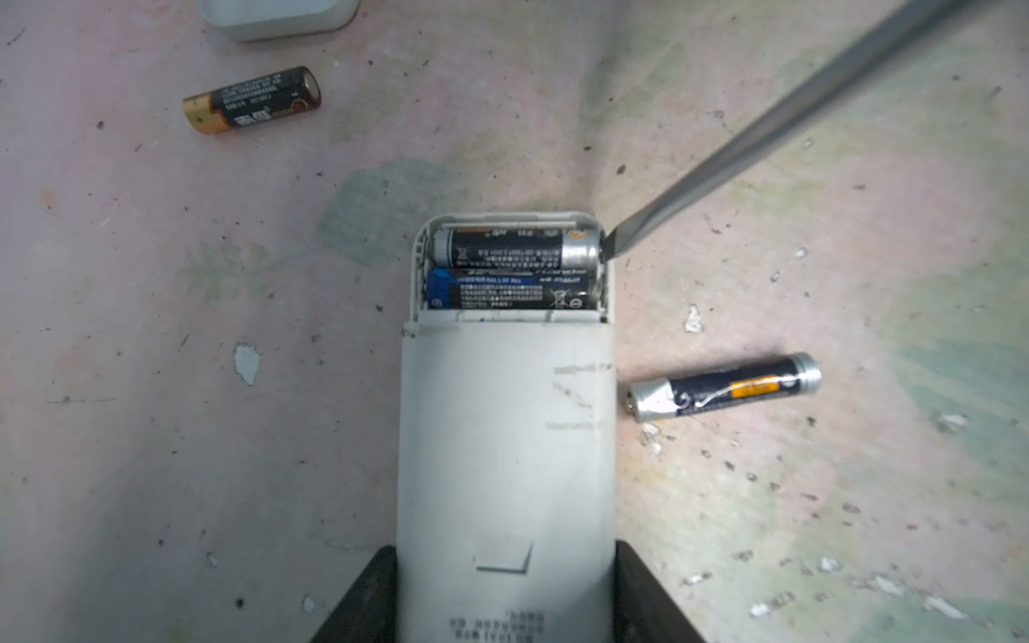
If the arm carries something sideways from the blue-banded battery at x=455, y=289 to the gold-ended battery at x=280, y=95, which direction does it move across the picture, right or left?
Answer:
left
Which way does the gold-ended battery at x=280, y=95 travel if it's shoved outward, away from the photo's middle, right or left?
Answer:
left
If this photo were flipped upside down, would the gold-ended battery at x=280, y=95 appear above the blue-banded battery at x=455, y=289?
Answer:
no
